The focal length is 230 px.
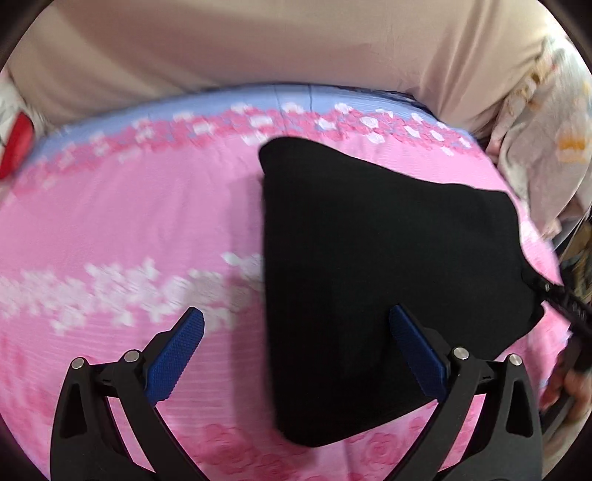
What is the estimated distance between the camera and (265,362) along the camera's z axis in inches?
5.30

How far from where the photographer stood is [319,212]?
6.34 inches

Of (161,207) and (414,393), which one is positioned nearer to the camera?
(414,393)

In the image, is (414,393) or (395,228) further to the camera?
(395,228)

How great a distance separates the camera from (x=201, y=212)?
0.199m

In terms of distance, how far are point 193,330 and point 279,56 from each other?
0.397 metres

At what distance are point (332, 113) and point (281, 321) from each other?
36.3 centimetres

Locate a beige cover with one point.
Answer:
[258, 44]

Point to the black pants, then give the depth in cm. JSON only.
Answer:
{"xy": [374, 266], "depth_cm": 13.8}

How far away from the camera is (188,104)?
33.7 cm

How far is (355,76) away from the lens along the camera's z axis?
351 millimetres

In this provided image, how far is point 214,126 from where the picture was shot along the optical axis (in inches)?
11.59

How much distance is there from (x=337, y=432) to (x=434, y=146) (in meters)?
0.470

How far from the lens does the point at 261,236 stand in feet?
0.628

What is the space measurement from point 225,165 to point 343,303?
0.200m

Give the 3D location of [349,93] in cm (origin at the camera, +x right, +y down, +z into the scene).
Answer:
(11.7, -31.7, 40.4)

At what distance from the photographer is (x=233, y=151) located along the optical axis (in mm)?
262

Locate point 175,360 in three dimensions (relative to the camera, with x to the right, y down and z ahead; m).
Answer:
(-0.051, 0.052, 0.079)

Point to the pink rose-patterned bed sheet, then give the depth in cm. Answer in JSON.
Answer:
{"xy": [129, 229], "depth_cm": 17.7}

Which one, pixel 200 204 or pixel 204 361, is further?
pixel 200 204
